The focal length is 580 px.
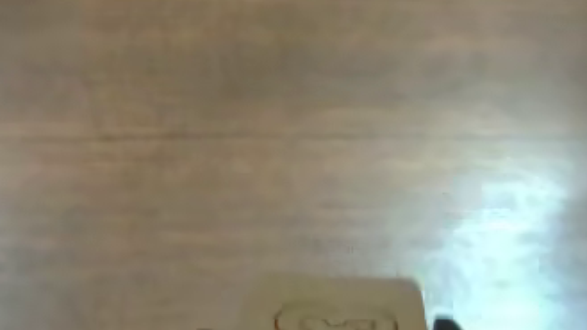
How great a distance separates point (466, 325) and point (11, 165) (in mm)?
180

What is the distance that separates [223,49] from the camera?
182mm

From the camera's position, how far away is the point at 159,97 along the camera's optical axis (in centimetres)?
18.5

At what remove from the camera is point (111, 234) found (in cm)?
20.0

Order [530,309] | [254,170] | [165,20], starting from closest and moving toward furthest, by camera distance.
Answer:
[165,20]
[254,170]
[530,309]

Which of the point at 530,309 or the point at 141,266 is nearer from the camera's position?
the point at 141,266

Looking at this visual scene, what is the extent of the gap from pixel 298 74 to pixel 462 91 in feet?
0.19

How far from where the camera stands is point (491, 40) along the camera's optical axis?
192mm

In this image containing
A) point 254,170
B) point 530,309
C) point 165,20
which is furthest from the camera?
point 530,309

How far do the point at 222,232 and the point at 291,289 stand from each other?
0.11 meters

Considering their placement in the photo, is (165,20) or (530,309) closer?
(165,20)

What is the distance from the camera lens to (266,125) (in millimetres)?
193

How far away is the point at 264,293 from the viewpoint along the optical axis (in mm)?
95

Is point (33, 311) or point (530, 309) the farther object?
point (530, 309)

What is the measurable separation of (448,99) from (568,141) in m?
0.05

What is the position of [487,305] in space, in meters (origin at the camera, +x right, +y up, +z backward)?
(0.079, -0.057, -0.233)

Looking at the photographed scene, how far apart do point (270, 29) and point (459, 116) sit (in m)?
0.07

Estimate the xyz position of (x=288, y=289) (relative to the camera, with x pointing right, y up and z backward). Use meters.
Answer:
(-0.001, -0.021, -0.096)

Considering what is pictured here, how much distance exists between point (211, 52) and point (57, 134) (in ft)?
0.18

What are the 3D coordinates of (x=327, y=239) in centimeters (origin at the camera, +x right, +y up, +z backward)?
(1.3, -2.7, -21.2)

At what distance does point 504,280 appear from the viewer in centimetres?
23.0

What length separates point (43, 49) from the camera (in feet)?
0.58

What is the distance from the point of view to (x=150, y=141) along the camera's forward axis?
190 mm
